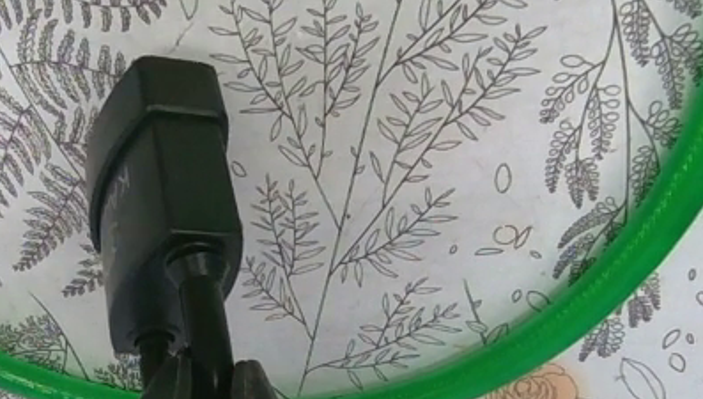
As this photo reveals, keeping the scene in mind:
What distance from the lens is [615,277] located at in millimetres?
203

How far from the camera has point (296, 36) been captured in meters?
0.19

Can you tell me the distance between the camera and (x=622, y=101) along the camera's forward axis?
0.19m

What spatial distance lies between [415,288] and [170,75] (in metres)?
0.09

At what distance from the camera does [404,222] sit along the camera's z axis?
0.21 meters

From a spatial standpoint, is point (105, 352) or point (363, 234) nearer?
point (363, 234)

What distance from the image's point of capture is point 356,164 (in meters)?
0.20

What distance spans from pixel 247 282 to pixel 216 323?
8.4 cm

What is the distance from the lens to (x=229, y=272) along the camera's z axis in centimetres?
15.8

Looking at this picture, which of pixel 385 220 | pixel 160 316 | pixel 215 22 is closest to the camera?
pixel 160 316

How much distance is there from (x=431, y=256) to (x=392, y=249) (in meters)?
0.01

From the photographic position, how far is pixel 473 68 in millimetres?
189

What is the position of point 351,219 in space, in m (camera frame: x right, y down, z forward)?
(-0.001, 0.006, 0.211)

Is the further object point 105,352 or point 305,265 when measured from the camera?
point 105,352

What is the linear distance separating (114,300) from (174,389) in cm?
4.6

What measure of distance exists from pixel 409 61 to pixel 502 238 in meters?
0.05

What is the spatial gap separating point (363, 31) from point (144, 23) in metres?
0.06

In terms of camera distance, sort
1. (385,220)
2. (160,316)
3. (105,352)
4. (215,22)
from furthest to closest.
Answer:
1. (105,352)
2. (385,220)
3. (215,22)
4. (160,316)

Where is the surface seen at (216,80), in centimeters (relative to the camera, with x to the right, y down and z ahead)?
(-3.2, -2.7, 17.8)

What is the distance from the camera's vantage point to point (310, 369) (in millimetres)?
238

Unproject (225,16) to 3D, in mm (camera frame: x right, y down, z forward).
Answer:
(-31, -44, 188)

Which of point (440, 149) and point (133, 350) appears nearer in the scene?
point (133, 350)

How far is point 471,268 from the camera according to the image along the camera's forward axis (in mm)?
215
